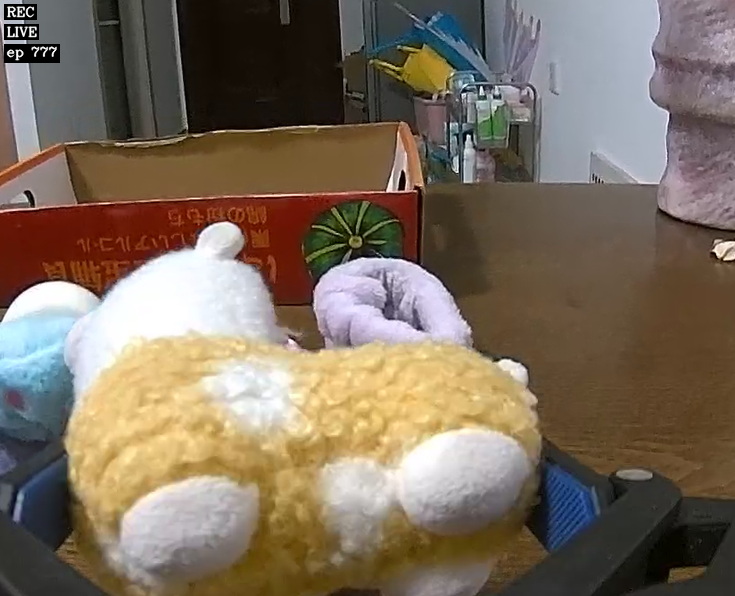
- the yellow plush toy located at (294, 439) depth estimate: 11 cm
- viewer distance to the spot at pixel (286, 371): 12 cm
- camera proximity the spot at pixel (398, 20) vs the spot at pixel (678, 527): the spot at pixel (678, 527)
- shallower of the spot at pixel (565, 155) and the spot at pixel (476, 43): the spot at pixel (565, 155)
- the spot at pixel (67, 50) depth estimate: 290 cm
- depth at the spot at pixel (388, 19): 289 cm
